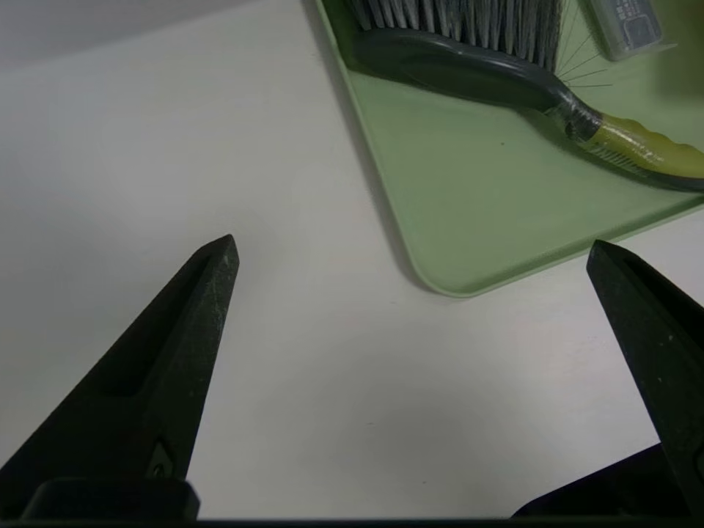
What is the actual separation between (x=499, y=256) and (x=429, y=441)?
0.13 metres

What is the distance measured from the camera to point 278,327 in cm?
29.6

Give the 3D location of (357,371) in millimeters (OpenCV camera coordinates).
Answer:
(4, 68, 298)

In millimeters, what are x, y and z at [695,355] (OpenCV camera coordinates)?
(60, 16, 79)

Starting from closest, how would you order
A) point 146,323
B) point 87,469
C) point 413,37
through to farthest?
point 87,469, point 146,323, point 413,37

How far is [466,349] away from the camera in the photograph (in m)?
0.30

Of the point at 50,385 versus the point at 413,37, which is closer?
the point at 413,37

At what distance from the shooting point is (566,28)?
318 mm

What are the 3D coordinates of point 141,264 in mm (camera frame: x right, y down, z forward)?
(-127, 0, 292)

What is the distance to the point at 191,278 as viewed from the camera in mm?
102

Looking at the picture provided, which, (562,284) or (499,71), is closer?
(499,71)

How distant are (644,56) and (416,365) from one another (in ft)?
0.88

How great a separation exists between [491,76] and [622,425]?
245mm

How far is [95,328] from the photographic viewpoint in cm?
28.8

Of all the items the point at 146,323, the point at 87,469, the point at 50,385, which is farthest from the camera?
the point at 50,385

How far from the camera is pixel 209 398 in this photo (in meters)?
0.29

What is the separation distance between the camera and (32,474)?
2.49 inches

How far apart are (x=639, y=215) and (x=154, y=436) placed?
1.110ft

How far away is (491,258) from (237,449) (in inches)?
7.86

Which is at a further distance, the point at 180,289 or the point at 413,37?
the point at 413,37

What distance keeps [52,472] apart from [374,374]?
9.63 inches

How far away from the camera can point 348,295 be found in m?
0.30

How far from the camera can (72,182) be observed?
29.1 centimetres
